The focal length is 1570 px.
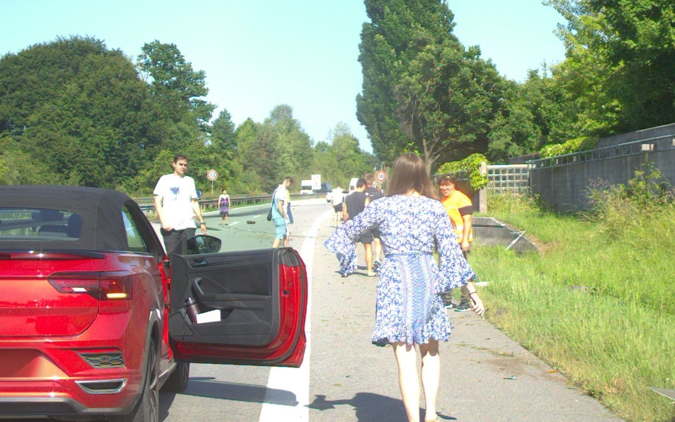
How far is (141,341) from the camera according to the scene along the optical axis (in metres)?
8.50

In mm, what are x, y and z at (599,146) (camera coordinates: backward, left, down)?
(-38321, -6409, -1556)

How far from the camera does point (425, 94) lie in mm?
55983

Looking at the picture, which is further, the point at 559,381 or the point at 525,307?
the point at 525,307

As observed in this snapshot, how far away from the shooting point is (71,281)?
27.5ft

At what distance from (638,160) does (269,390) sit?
2377 cm

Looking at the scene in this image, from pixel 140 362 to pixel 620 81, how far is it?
109ft

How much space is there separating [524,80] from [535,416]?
46346 millimetres

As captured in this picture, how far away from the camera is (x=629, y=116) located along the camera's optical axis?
4093 cm

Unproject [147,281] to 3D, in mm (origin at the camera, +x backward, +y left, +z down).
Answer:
(-8783, 1066, 395)

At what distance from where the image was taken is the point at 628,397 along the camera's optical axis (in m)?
11.1

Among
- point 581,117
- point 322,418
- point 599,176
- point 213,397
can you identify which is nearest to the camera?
point 322,418

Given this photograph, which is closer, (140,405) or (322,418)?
(140,405)

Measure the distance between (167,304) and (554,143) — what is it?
144 feet

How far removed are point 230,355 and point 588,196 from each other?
30.5m

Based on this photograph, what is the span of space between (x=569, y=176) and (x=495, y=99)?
37.5 ft

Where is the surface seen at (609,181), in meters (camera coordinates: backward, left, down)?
(-37.73, -6.55, -0.71)

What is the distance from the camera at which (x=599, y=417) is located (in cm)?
1053

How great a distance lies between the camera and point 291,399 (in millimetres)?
11259

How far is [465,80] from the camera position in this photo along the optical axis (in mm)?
54401

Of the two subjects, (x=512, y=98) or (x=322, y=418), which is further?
(x=512, y=98)

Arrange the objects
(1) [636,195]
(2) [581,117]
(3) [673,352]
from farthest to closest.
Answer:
(2) [581,117]
(1) [636,195]
(3) [673,352]

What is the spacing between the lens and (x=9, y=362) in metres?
8.42
